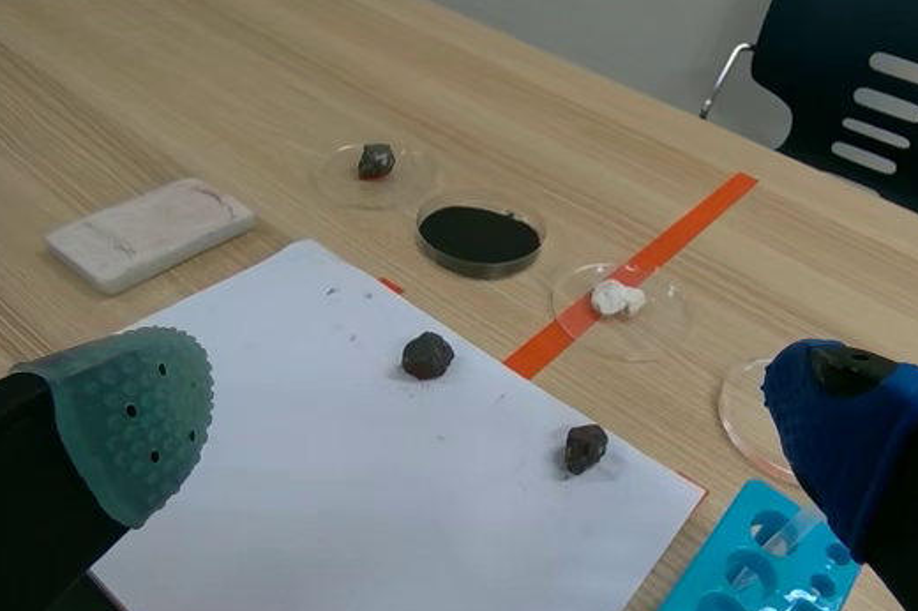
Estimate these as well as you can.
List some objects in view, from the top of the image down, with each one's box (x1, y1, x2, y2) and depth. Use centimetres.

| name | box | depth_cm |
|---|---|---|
| clear petri dish | [316, 136, 438, 210] | 52.3 |
| dark rock | [357, 143, 395, 180] | 51.0 |
| orange tape strip | [505, 173, 757, 378] | 40.9 |
| clear petri dish | [417, 191, 547, 279] | 47.9 |
| black powder | [418, 205, 540, 265] | 47.8 |
| clear petri dish | [553, 263, 690, 362] | 44.7 |
| white mineral chunk | [591, 279, 646, 320] | 43.8 |
| dark rock | [403, 332, 455, 381] | 37.7 |
| clear petri dish | [717, 358, 796, 484] | 39.6 |
| dark rock | [563, 424, 609, 475] | 34.3 |

